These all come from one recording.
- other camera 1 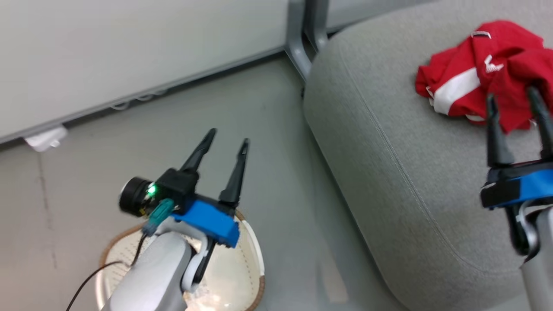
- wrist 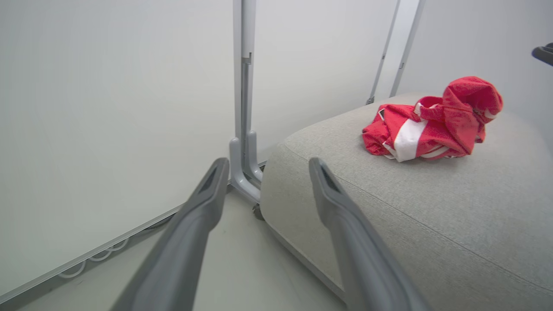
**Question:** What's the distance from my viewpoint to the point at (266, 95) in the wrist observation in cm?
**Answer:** 74.2 centimeters

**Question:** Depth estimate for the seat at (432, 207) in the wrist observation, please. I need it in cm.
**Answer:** 31.0 centimeters

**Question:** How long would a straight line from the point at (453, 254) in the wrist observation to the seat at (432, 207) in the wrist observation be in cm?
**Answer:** 6.6 centimeters

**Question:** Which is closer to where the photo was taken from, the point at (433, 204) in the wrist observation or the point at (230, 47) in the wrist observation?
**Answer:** The point at (433, 204) in the wrist observation

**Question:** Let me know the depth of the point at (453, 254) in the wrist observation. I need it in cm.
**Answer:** 27.0 centimeters

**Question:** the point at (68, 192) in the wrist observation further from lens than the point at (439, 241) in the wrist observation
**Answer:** Yes

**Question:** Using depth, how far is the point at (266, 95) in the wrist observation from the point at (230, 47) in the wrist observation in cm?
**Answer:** 21.4 centimeters

